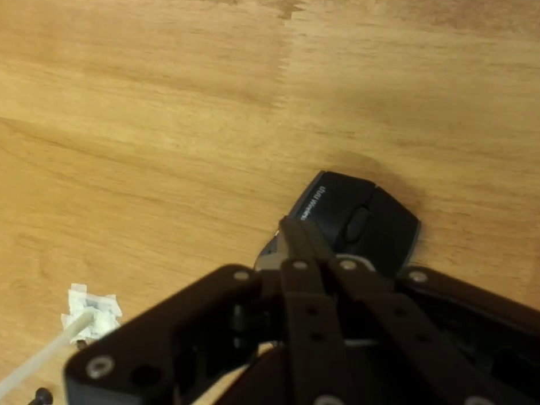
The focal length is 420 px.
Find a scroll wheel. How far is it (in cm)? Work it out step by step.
Location: (362, 214)
Edge pixels: (347, 242), (365, 207)
Size in pixels = √((365 - 347)² + (242 - 207)²) = 39 px
Real size ≈ 1.8 cm
Distance from the camera = focal length × real size / size in pixels = 420 × 1.8 / 39 = 19.4 cm
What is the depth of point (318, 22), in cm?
20.9
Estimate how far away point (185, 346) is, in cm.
9.7
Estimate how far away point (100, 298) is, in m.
0.281
